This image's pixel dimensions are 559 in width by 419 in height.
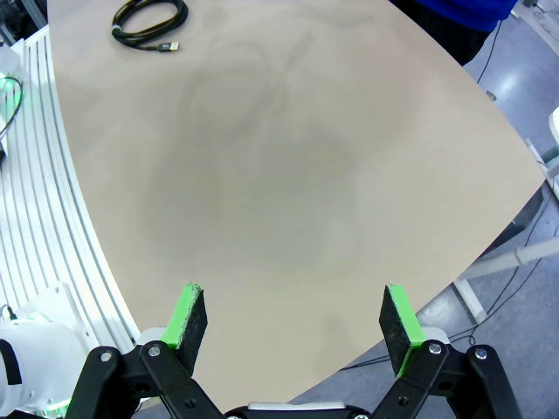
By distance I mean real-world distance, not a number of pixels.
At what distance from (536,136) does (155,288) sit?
2127 millimetres

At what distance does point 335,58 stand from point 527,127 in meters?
1.796

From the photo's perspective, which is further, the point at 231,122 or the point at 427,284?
the point at 231,122

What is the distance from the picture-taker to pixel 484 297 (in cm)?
118.4

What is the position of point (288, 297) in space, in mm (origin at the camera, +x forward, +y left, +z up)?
(323, -9, -83)

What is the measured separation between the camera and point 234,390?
293 millimetres

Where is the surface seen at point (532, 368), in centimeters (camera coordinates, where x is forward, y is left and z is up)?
(107.1, -122.8, -74.1)

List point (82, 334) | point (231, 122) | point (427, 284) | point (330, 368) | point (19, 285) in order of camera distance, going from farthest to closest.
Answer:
point (19, 285) > point (82, 334) > point (231, 122) > point (427, 284) > point (330, 368)

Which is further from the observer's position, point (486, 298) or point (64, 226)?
point (486, 298)

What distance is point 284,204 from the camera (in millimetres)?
352

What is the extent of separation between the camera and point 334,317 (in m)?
0.318

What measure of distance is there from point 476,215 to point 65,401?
2.098 feet

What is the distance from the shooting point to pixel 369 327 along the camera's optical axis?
0.315 meters

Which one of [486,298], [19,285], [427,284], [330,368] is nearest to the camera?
[330,368]

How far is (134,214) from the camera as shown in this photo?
0.344 metres

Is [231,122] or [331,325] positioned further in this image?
[231,122]

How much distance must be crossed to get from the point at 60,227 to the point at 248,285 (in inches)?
15.86

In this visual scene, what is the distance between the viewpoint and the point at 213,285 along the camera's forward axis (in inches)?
12.77

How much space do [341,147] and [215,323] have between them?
0.808ft

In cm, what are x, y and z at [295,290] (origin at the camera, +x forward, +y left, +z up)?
(32.5, -1.6, -7.6)

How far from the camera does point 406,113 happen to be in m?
0.395

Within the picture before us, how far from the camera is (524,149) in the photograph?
39.1cm

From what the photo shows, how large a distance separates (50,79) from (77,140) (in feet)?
1.408
